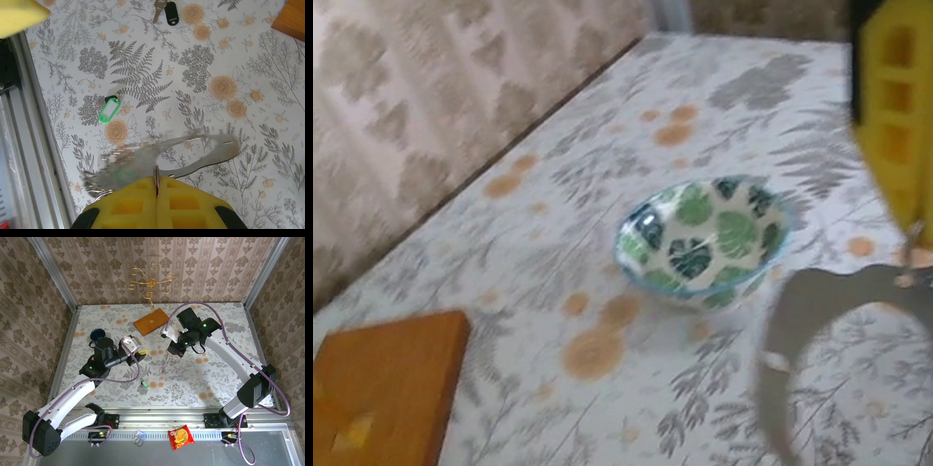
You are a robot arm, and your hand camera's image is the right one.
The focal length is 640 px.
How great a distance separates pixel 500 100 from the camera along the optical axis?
721mm

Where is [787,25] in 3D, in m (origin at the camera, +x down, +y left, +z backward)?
(-0.261, -0.208, -0.816)

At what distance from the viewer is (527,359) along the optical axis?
1.546ft

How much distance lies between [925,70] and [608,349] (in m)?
0.346

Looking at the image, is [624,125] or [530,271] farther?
[624,125]

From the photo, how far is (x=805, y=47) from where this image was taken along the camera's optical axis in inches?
29.01

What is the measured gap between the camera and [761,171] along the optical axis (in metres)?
0.576

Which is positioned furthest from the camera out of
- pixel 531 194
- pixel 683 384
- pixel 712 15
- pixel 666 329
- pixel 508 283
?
pixel 712 15

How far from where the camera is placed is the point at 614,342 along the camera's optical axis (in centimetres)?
46.2

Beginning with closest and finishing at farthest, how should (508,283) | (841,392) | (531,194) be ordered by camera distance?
(841,392) → (508,283) → (531,194)

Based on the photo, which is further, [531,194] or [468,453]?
[531,194]

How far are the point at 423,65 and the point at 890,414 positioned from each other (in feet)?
1.705

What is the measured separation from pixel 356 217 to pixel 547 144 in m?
0.211

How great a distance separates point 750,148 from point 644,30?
1.163ft

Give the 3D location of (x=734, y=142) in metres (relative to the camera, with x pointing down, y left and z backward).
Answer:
(-0.086, -0.108, -0.623)

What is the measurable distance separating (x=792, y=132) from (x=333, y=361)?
17.48 inches

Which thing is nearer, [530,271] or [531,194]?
[530,271]

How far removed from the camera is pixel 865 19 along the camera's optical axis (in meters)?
0.156

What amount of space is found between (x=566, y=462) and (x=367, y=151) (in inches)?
14.40

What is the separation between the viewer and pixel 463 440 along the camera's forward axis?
429mm

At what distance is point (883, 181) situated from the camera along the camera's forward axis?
16.5cm

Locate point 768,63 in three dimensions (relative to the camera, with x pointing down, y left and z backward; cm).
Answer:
(-19.0, -16.5, -72.8)

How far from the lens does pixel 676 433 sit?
39.0 centimetres
